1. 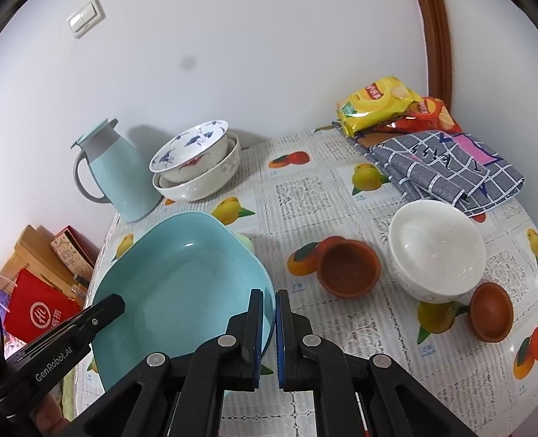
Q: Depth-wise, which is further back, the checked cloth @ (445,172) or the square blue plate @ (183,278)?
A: checked cloth
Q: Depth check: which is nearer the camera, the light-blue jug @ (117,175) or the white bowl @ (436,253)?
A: white bowl
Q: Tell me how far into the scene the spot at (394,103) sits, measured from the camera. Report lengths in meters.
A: 0.358
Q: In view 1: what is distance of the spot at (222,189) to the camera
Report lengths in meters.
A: 0.445
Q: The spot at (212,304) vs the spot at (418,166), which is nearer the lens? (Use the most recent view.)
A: spot at (212,304)
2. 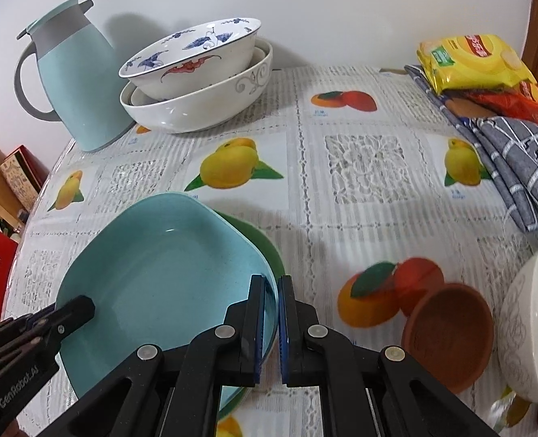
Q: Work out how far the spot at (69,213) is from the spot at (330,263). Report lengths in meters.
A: 0.305
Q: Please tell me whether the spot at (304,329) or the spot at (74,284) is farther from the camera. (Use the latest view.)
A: spot at (74,284)
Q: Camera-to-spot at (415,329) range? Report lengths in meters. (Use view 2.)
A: 0.120
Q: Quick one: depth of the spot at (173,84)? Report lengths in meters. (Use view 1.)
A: 0.418
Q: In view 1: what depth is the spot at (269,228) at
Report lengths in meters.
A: 0.338
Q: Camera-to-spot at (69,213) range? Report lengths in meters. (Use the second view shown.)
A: 0.239
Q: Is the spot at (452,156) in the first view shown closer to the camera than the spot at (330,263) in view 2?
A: No.
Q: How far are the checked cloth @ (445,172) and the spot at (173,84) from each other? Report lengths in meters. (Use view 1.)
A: 0.561
